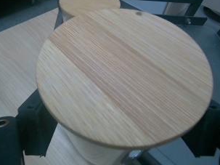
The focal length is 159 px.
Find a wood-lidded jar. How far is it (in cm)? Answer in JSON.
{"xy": [123, 76], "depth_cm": 6.5}
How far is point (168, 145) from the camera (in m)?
0.15
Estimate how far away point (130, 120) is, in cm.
5.5
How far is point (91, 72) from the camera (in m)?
0.07
